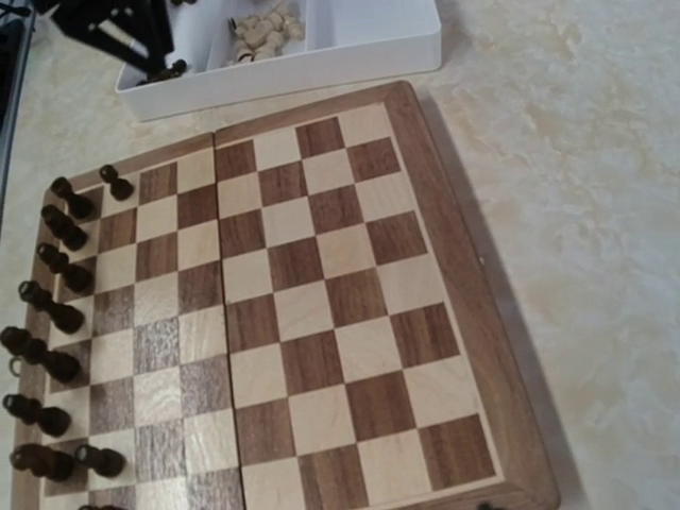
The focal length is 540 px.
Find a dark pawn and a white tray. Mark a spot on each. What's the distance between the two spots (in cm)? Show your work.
Dark pawn: pixel (81, 206), depth ≈ 36.0 cm
White tray: pixel (315, 63), depth ≈ 39.7 cm
Gap across the image ≈ 19.7 cm
Depth gap = 39.7 − 36.0 = 3.7 cm
Total distance = √(gap across the image² + depth gap²) = √(19.7² + 3.7²) = 20.0 cm
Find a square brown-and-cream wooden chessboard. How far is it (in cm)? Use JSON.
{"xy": [291, 345], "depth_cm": 28.4}
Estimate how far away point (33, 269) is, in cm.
35.2
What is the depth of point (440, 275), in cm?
28.8
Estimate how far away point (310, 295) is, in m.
0.297
